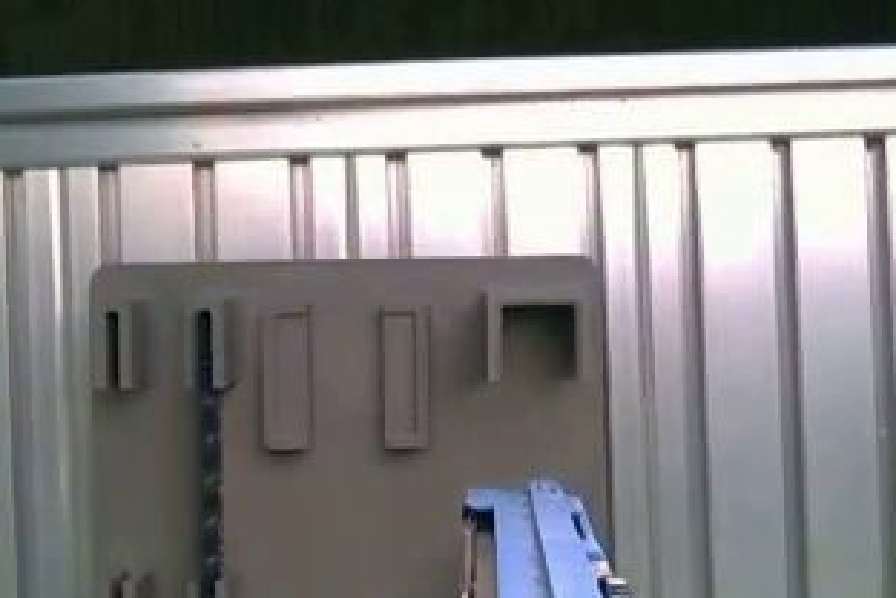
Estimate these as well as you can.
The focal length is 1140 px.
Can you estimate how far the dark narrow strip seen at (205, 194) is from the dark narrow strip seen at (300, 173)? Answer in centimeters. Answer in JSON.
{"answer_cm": 4.0}
